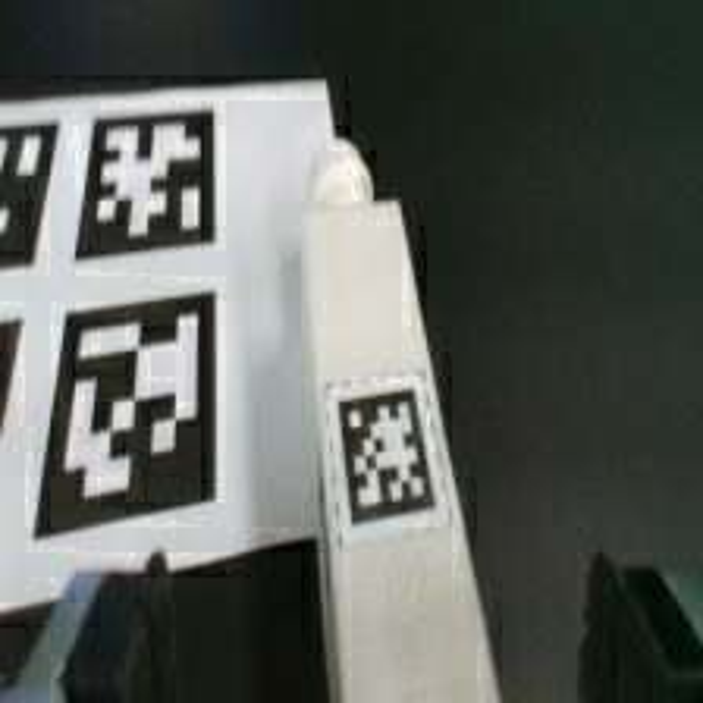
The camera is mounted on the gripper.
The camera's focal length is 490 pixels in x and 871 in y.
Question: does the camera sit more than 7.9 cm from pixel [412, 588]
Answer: yep

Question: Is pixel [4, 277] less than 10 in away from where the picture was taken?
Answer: yep

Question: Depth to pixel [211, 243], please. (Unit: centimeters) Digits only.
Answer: 18.4

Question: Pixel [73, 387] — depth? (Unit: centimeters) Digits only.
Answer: 15.5

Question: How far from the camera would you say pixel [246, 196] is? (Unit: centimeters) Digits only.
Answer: 19.6

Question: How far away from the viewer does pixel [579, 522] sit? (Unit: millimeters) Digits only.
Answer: 148

